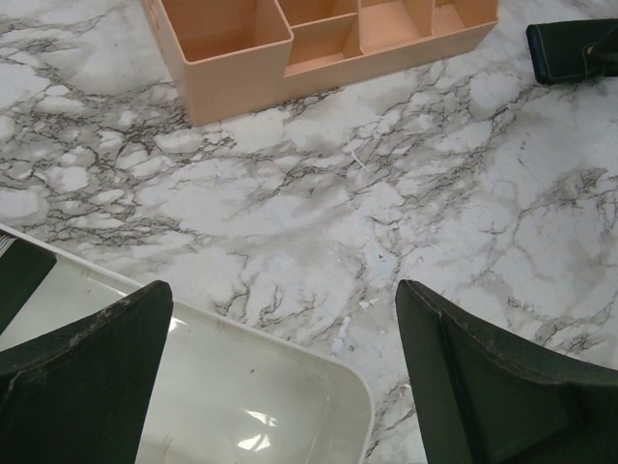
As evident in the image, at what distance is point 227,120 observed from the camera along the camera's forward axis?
378 mm

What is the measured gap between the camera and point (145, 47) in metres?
0.379

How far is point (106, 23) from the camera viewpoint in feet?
1.239

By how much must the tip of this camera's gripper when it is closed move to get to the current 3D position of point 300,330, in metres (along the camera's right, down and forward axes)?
(0.001, 0.060, 0.195)

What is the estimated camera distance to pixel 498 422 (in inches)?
2.98

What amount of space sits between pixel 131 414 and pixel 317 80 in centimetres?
33.5

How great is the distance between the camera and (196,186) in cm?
35.6

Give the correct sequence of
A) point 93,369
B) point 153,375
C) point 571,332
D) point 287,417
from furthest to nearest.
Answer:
point 571,332, point 287,417, point 153,375, point 93,369

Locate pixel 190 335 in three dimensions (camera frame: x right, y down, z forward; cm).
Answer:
(-9.2, 8.1, 32.4)

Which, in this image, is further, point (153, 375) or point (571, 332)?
point (571, 332)

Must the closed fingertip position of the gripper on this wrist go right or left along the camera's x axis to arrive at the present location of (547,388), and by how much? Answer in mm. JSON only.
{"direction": "right", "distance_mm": 43}

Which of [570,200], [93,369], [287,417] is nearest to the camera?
[93,369]

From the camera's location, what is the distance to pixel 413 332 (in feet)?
0.427

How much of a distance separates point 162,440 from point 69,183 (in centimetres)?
21.3

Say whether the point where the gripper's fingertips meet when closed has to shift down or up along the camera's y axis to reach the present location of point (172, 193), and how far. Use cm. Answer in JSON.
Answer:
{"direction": "up", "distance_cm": 5.2}

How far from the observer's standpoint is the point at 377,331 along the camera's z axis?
357mm

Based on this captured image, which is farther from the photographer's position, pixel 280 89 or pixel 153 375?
pixel 280 89

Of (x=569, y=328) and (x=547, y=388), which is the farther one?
(x=569, y=328)

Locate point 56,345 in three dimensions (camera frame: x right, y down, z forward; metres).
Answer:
(-0.053, 0.024, 0.086)

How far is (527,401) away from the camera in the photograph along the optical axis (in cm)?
6.6

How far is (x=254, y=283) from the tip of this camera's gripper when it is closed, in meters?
0.201

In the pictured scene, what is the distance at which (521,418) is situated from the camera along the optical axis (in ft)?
0.222

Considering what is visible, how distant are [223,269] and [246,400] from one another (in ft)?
0.343

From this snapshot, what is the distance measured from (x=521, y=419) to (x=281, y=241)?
0.299 m

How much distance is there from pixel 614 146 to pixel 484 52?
18.2cm

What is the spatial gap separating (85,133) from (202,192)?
108 mm

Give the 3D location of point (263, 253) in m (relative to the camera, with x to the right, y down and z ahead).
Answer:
(-0.039, 0.018, 0.353)
